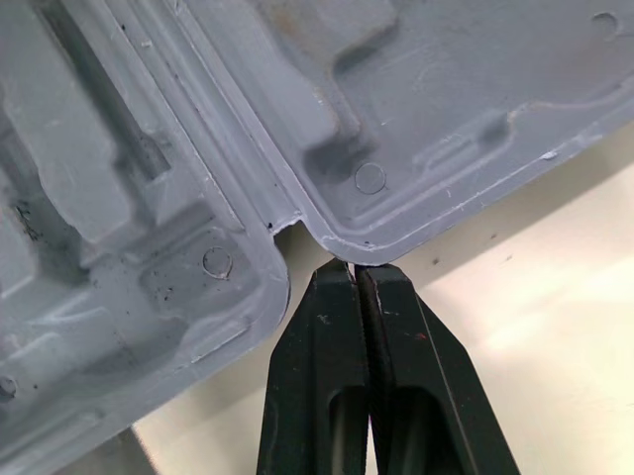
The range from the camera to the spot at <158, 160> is 0.100 metres.
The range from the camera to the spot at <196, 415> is 0.138 metres.
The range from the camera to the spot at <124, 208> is 0.097 metres.
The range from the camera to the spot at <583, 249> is 0.132 metres.
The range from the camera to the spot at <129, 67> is 0.097 metres.
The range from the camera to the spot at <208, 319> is 0.100 metres.
